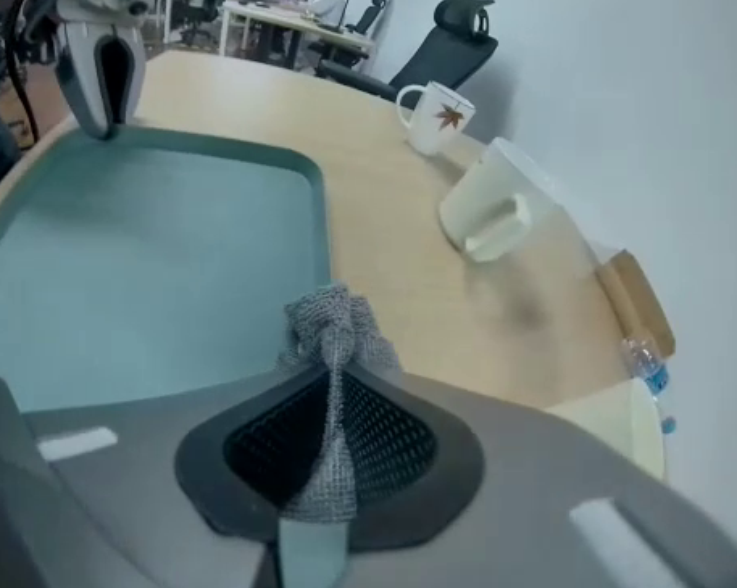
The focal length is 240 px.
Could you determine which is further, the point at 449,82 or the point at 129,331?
the point at 449,82

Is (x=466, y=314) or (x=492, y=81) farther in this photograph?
(x=492, y=81)

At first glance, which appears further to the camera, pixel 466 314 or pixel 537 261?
pixel 537 261

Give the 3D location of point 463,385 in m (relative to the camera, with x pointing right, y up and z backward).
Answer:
(0.067, -0.066, -0.167)

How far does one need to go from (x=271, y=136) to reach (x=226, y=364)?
223 mm

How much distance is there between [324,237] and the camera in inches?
6.21

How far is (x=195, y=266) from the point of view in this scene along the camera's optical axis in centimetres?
12.4

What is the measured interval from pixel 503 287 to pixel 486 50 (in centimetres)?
82.0

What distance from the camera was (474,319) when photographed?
20.1 centimetres

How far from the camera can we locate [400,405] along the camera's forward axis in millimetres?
78

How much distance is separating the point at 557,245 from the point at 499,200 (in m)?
0.31

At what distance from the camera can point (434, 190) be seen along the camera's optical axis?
0.28 meters

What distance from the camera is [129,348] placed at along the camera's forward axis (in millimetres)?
91

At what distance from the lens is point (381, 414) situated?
8.5 centimetres

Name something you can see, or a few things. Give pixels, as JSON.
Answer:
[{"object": "grey mesh cloth", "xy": [334, 322]}]

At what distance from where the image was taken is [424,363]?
162mm

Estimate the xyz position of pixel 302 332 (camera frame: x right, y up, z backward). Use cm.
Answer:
(-3.5, -2.2, -12.9)

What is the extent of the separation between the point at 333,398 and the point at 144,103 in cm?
34.3
